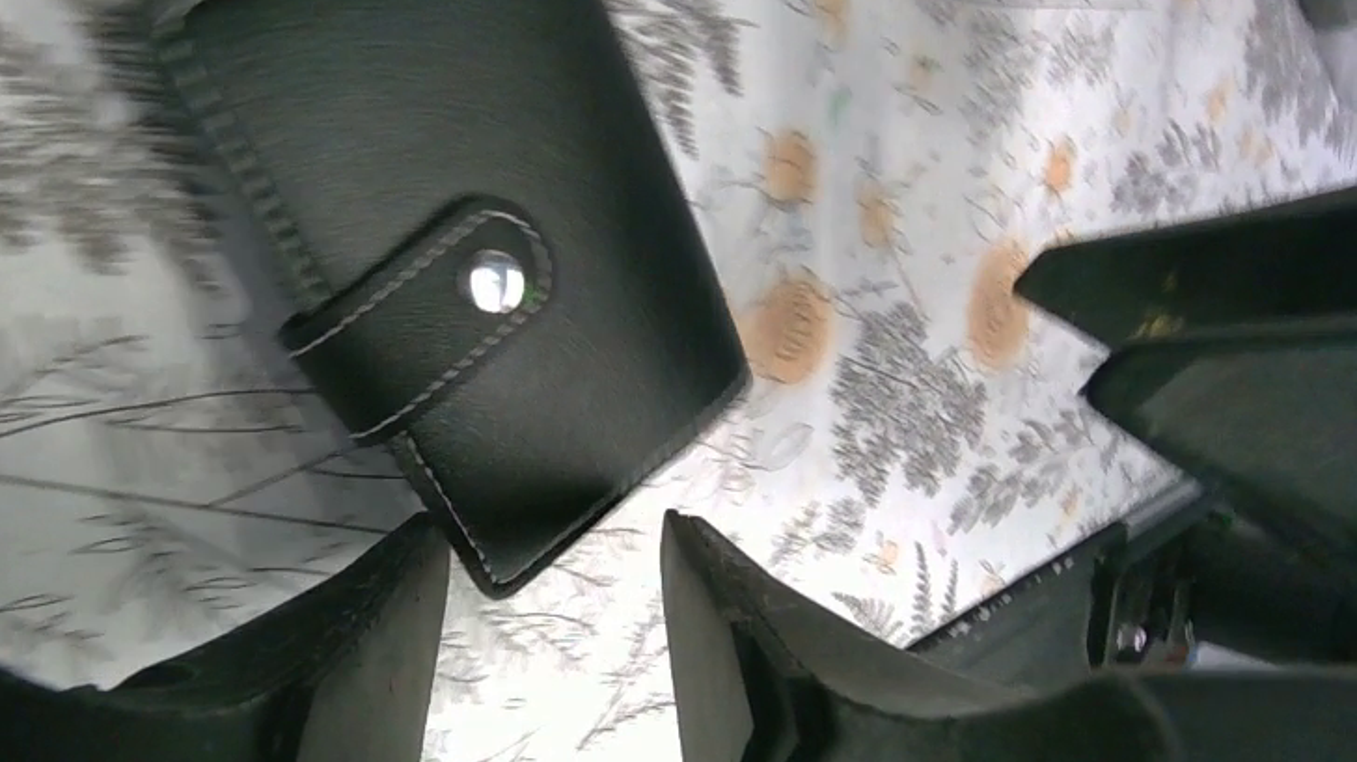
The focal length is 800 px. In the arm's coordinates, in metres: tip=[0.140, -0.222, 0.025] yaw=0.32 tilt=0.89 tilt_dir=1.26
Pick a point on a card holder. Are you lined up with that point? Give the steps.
Card holder: pixel (416, 105)
Going straight down, the gripper lands at: (558, 532)
Offset right in the picture ~ -0.028 m
Offset up in the picture ~ 0.070 m
Picture right, in the arm's axes = (cos(yaw), sin(yaw)) = (cos(0.32), sin(0.32)) = (0.949, 0.315)
Picture up, in the arm's axes = (-sin(yaw), cos(yaw)) = (-0.315, 0.949)
Move = offset right * picture right + offset up * picture up = -0.028 * (0.949, 0.315) + 0.070 * (-0.315, 0.949) = (-0.049, 0.058) m
New position = tip + move = (0.140, -0.222) + (-0.049, 0.058) = (0.091, -0.164) m
Length of the move = sqrt((-0.049)**2 + 0.058**2) = 0.076 m
Lined up (within 0.02 m)? 0.076 >= 0.02, so no
